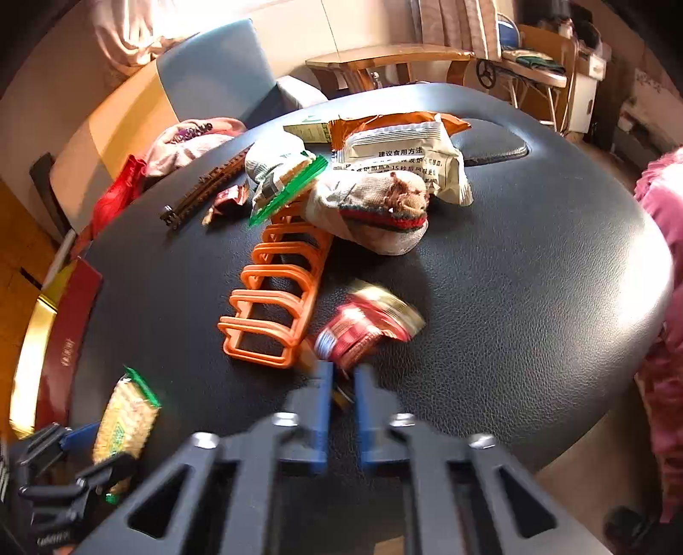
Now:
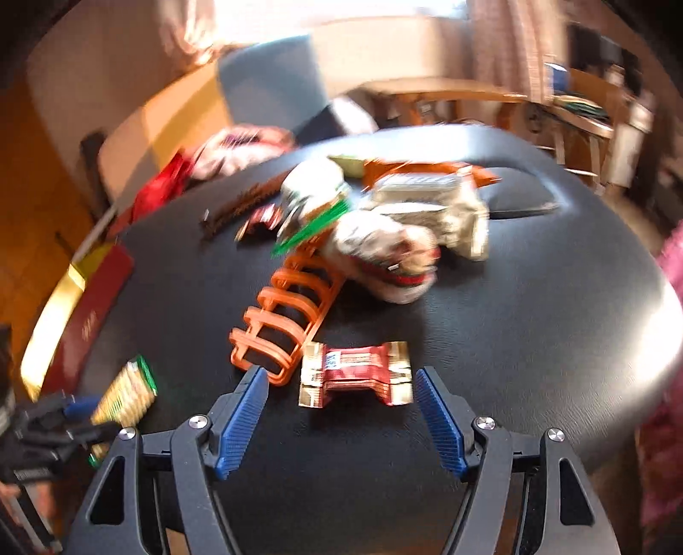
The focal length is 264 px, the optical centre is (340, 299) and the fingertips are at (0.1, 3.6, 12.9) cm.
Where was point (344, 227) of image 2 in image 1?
[324, 185]
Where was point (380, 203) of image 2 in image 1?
[352, 161]
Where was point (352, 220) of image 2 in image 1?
[330, 178]
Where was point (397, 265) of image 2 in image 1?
[394, 208]
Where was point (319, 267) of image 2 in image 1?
[301, 232]
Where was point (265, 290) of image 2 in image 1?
[247, 269]
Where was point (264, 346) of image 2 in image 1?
[260, 327]
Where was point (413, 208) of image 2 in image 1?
[389, 160]
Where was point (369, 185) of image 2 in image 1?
[336, 146]
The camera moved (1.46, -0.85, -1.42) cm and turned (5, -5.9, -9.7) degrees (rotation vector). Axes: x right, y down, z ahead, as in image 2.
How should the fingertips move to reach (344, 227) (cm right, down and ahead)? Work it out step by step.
Match in image 1: (324, 185)
Lens distortion: small
With the camera's turn undone = (324, 185) rotated by (-5, 5.9, 9.7) degrees = (368, 212)
Parallax in x = 368 − 344 = 24 px
Pixels from centre = 368 − 340 = 28 px
Depth = (focal length × move right − pixels from centre × move ahead) / parallax = (264 × 1.46 − 28 × (-1.42)) / 24 = (385.44 − (-39.76)) / 24 = 425.2 / 24 = 17.7 cm
Right of the camera = (x − centre x) × depth / focal length = (344 − 340) × 17.7 / 264 = 0.3 cm
Down from the camera = (y − centre y) × depth / focal length = (227 − 299) × 17.7 / 264 = -4.8 cm
Offset = (right, down, depth) − fingertips = (0.3, -4.8, 17.7) − (0.1, 3.6, 12.9) = (0.2, -8.4, 4.8) cm
If I closed now, would that point be between the fingertips? no
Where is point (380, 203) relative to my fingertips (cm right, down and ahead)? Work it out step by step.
Match in image 1: (352, 161)
Lens distortion: too large to triangulate
Depth ≈ 20.4 cm
Right of the camera ≈ 3.3 cm
Down from the camera ≈ -7.8 cm
Offset = (right, down, depth) − fingertips = (3.3, -7.8, 20.4) − (0.1, 3.6, 12.9) = (3.2, -11.4, 7.5) cm
If I closed now, would that point be between the fingertips? no
